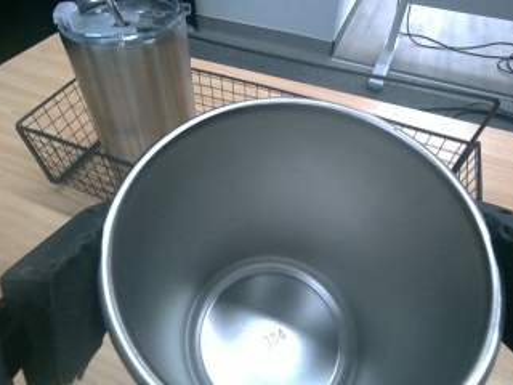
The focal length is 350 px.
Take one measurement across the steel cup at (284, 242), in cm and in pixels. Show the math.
Actual span ≈ 8.0 cm
Endpoints: (103, 242), (489, 242)
Span in pixels = 489 − 103 = 386 px
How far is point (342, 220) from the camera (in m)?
0.10
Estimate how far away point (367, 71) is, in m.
1.66
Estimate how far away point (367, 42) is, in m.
1.84
